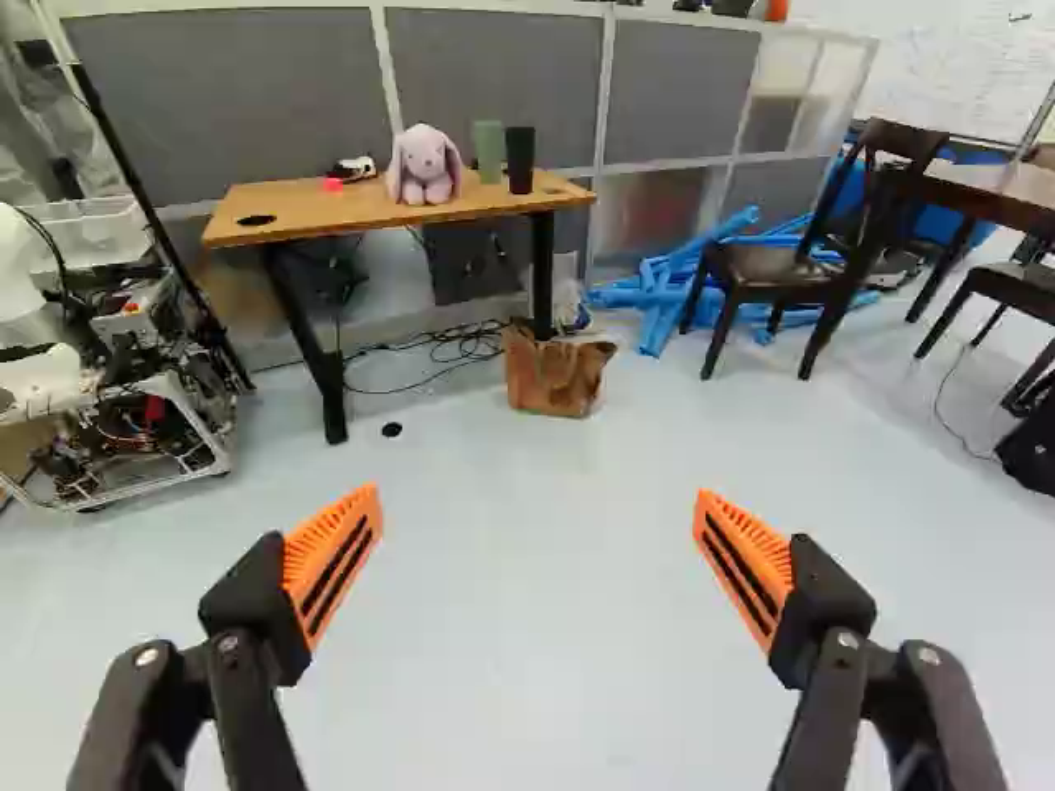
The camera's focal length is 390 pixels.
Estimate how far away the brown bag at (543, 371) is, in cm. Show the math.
Real size ~ 34.7 cm
Endpoints: (504, 364), (600, 383)
Size in the image = sqrt((600 - 504)**2 + (383 - 364)**2) = 98 px
Depth = focal length * real size / size in the image = 390 * 34.7 / 98 = 138.1 cm
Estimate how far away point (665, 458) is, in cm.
133.9
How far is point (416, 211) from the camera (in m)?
1.06
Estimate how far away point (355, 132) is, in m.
1.36
